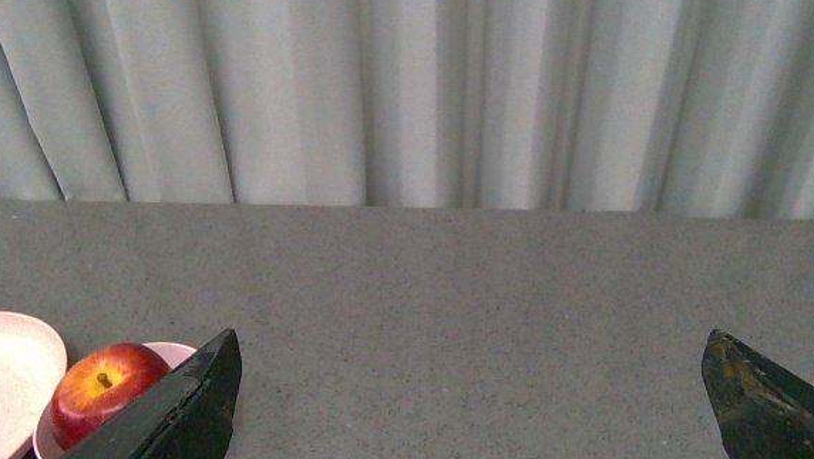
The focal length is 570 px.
Input: How far does the apple at x=104, y=387 sit from the gripper fingertips? Tell me briefly.
Output: Measured at the fingertips, my distance to the apple at x=104, y=387 is 33.6 cm.
